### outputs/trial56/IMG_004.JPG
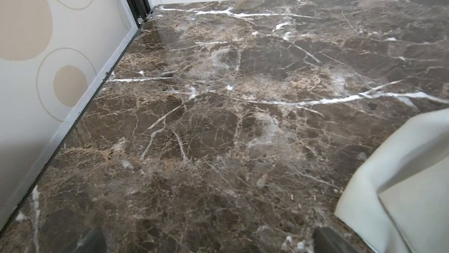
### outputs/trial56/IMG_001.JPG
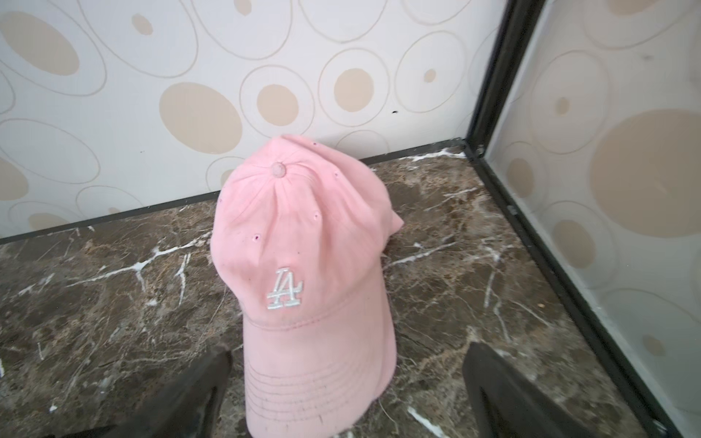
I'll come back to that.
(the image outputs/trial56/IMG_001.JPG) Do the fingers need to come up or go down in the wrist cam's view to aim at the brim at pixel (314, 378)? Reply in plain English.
As shown by the wrist cam, the gripper reaches the brim at pixel (314, 378) in aim by moving down.
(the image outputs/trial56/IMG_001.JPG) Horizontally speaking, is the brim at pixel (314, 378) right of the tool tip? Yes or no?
no
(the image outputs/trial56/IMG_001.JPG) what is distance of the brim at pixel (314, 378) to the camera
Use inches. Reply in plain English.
The distance from the camera to the brim at pixel (314, 378) is 7 in.
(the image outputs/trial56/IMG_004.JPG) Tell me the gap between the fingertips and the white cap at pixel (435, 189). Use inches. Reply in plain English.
Distance from the claw tips to the white cap at pixel (435, 189) is estimated at 5 in.
